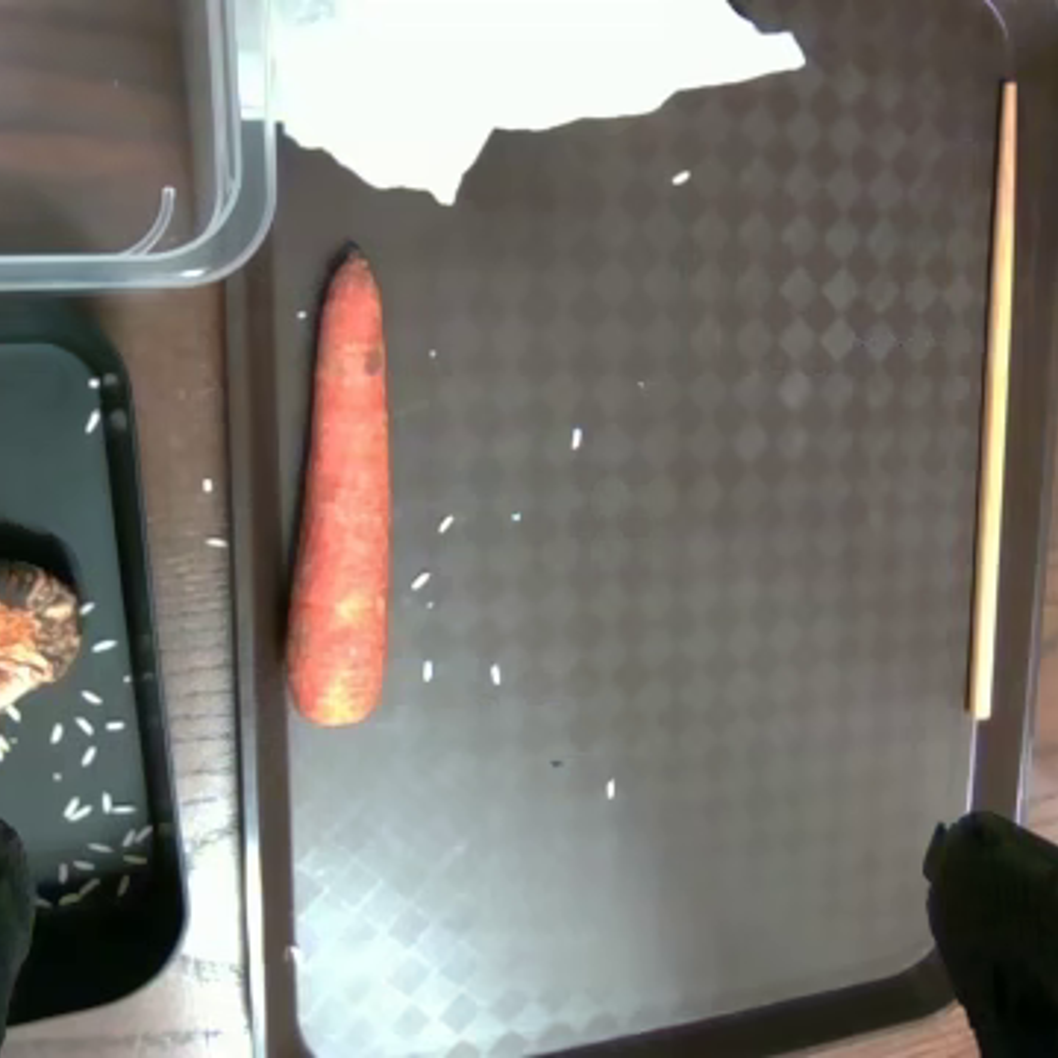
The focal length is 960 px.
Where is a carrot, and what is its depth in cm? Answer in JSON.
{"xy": [342, 571], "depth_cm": 27.6}
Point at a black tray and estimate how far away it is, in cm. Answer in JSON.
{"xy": [589, 853], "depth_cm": 33.6}
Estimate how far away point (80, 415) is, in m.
0.268
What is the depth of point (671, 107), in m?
0.311
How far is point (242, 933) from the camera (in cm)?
30.2
